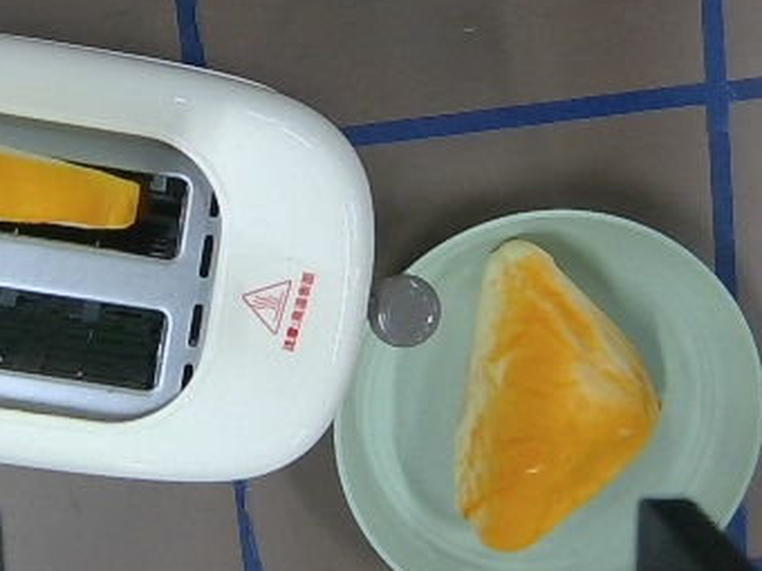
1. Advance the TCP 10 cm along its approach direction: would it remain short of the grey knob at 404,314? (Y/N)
Y
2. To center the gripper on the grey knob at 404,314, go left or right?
right
